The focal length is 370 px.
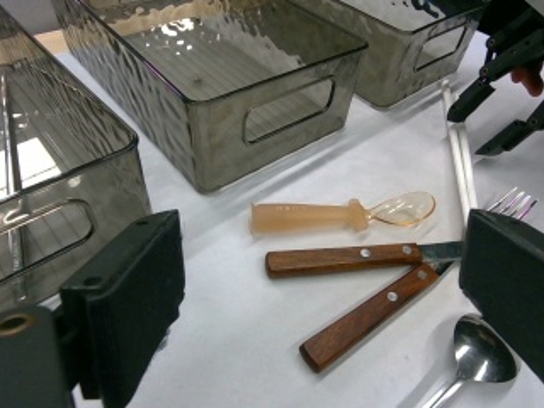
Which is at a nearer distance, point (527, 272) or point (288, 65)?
point (527, 272)

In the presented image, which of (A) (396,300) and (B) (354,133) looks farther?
(B) (354,133)

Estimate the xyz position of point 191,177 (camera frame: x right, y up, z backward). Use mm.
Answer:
(-56, 18, -261)

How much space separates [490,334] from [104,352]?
0.207 m

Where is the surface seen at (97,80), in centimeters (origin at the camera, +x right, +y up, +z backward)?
(-15.7, 11.2, -34.3)

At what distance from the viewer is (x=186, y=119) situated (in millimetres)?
221

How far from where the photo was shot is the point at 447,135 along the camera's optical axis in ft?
1.089

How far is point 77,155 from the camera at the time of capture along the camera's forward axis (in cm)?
28.0

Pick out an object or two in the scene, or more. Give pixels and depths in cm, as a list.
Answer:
- metal spoon (476, 357): 18.3 cm

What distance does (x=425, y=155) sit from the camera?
310 mm

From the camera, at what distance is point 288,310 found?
8.27 inches

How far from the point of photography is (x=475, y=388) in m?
0.186

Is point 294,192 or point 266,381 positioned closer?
point 266,381

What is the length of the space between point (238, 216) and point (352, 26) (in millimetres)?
206

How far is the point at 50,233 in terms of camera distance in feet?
0.743

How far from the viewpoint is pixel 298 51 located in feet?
1.102

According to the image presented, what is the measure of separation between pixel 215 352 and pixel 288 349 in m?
0.038

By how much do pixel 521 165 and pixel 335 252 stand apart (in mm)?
208
